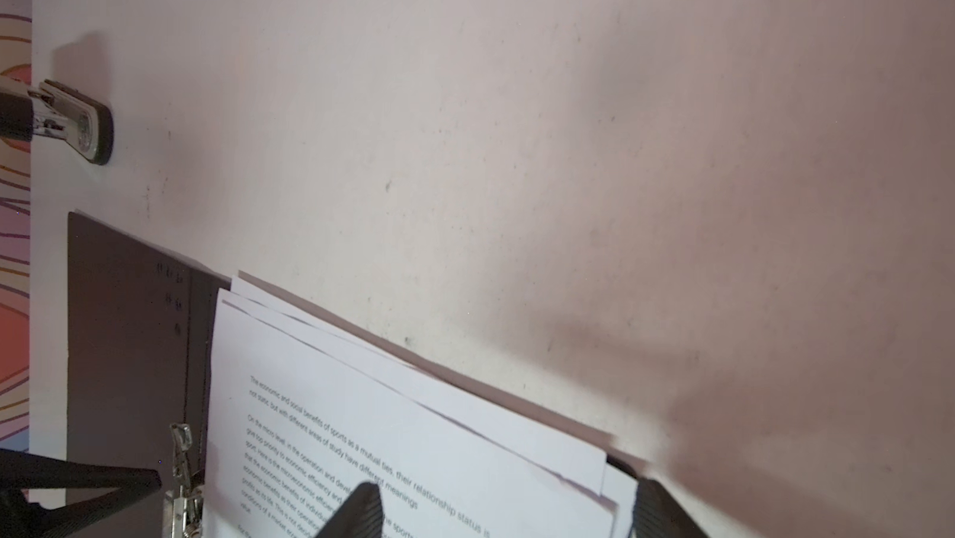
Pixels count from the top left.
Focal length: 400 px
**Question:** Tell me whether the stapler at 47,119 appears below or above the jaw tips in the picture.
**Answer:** above

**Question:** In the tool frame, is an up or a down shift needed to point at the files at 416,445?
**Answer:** down

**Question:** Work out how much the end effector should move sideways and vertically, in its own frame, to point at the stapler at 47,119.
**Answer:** left 12.6 in, then up 2.1 in

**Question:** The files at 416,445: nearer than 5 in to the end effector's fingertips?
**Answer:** yes

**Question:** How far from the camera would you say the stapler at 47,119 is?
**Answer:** approx. 11.1 in

